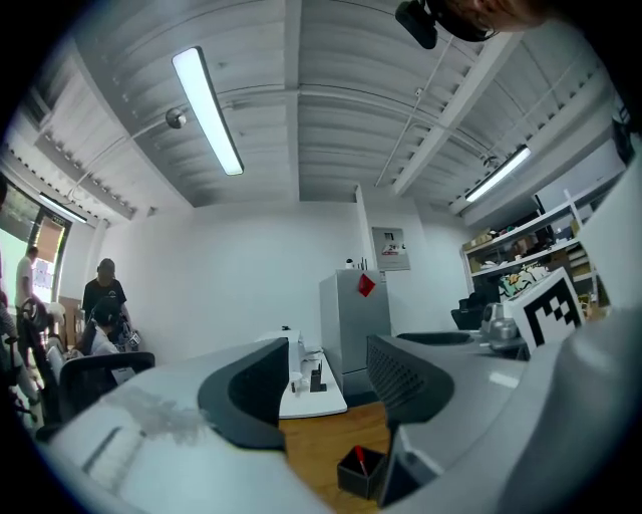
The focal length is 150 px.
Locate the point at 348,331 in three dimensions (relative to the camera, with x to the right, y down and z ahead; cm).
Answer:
(19.0, 55.5, 109.3)

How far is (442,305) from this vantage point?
1849 millimetres

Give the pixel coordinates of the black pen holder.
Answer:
(358, 476)

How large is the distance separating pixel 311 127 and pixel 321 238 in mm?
1243

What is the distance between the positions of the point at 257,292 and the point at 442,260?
2732 mm

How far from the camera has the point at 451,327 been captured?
5.826 ft

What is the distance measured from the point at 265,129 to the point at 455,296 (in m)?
3.363

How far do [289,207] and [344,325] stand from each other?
1638 mm

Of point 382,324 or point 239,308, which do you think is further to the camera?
point 239,308

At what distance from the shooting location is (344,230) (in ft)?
6.474

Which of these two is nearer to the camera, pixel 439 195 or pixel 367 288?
pixel 367 288

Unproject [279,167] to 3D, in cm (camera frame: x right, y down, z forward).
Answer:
(-54.6, -114.0, 165.0)

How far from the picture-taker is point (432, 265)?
1802 mm

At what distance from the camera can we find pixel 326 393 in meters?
0.647

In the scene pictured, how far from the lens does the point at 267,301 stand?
1.613 metres

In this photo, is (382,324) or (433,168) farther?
(433,168)

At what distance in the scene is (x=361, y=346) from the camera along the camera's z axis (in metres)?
1.082

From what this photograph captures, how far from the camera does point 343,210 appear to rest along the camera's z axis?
2066 millimetres
